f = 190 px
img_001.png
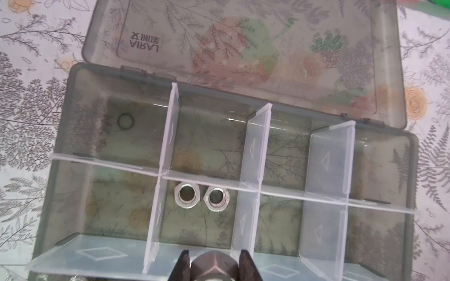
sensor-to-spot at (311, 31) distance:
0.23 metres.
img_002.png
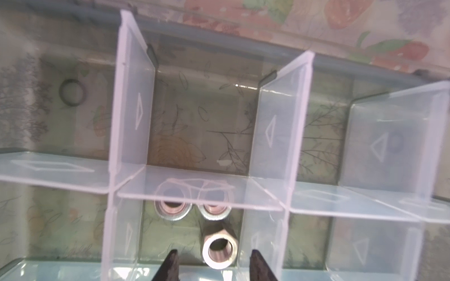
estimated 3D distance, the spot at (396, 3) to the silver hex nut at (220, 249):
0.22 metres.
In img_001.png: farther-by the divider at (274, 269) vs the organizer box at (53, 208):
0.03 metres.
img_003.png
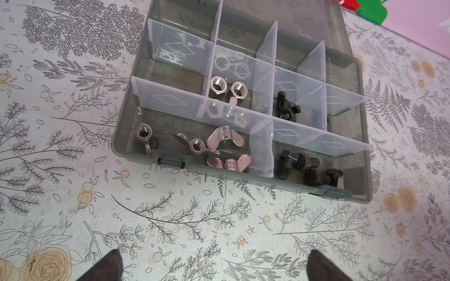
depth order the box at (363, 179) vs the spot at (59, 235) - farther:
The box at (363, 179).
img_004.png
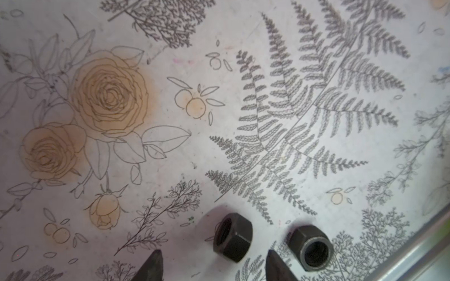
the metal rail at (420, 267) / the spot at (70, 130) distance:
0.23 metres.
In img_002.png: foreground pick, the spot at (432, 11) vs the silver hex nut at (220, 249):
The silver hex nut at (220, 249).
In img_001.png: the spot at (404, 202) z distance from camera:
0.18 metres.
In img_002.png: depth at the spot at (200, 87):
0.13 metres.
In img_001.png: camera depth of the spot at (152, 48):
0.18 metres.
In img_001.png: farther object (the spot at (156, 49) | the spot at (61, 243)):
The spot at (156, 49).
